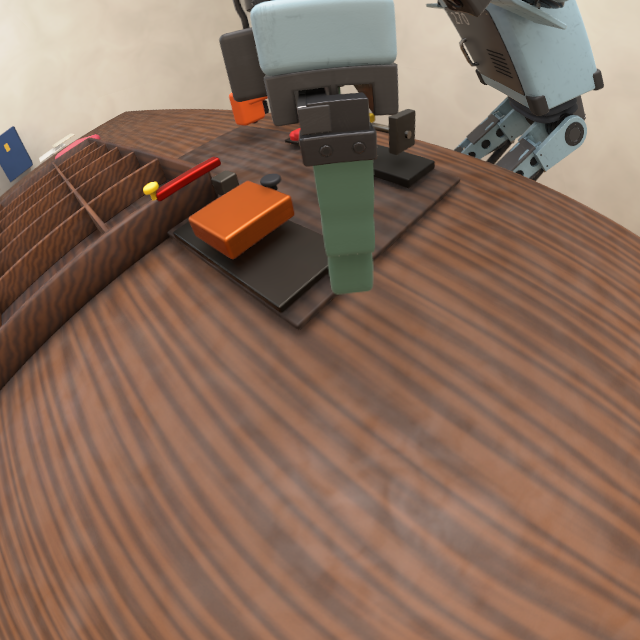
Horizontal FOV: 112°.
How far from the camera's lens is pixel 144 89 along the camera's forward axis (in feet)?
5.925

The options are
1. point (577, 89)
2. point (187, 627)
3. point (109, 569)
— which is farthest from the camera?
point (577, 89)

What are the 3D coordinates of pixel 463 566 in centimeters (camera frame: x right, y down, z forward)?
(9.8, 16.8, 16.5)

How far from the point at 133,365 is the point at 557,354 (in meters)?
0.419

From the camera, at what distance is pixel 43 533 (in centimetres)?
19.0

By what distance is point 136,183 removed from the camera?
0.493 metres

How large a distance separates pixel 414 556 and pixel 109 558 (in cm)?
24.3

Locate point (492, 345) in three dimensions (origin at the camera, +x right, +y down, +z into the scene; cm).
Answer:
(15.5, 2.3, 26.7)

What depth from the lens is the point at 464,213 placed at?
387 millimetres

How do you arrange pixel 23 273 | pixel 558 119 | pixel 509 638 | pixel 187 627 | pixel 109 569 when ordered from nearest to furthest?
pixel 509 638
pixel 187 627
pixel 109 569
pixel 23 273
pixel 558 119

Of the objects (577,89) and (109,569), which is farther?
(577,89)

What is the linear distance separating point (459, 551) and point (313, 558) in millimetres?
101

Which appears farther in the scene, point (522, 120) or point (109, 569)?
point (522, 120)

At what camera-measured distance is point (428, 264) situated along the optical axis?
1.104ft

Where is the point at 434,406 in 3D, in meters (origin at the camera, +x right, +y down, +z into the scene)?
(0.090, 0.068, 0.243)

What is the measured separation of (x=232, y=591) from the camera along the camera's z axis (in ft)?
0.560

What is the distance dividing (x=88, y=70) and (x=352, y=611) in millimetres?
2807

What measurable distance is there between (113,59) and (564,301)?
279.0cm

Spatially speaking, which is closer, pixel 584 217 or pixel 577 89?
pixel 584 217

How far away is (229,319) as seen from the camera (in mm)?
323

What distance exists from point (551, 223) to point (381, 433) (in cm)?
37.3

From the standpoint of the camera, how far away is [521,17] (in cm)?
37.6

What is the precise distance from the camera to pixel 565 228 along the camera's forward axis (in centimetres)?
35.4
